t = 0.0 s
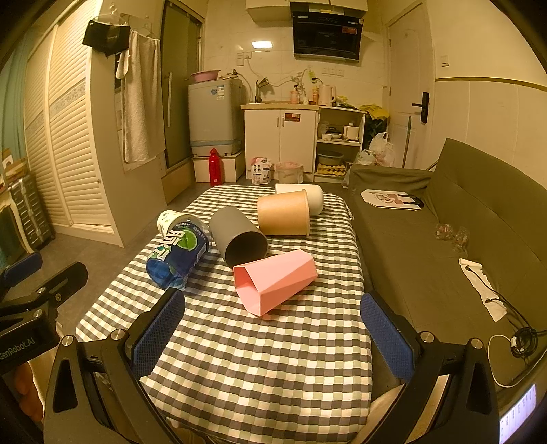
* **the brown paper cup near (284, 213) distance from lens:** 359 mm
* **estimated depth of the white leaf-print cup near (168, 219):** 335 mm
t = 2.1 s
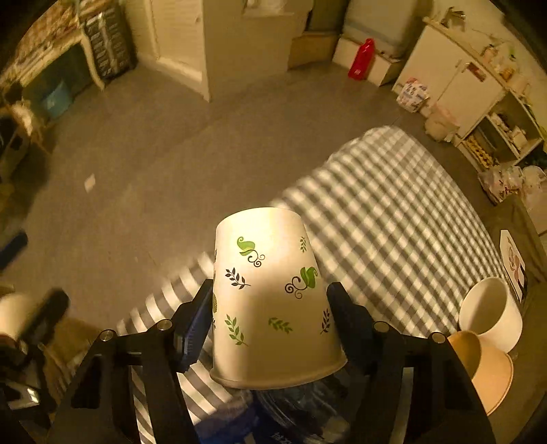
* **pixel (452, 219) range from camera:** 193 mm
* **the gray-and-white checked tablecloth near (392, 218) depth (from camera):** 179 mm
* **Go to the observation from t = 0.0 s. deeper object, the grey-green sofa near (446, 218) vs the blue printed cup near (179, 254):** The grey-green sofa
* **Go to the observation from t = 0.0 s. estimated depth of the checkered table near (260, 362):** 193 mm
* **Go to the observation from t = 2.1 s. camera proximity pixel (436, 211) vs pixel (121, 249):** Pixel (436, 211)
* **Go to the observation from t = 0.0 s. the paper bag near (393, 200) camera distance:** 1032 mm
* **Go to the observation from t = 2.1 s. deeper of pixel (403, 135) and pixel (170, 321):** Pixel (403, 135)
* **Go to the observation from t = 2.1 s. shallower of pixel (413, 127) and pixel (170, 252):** Pixel (170, 252)
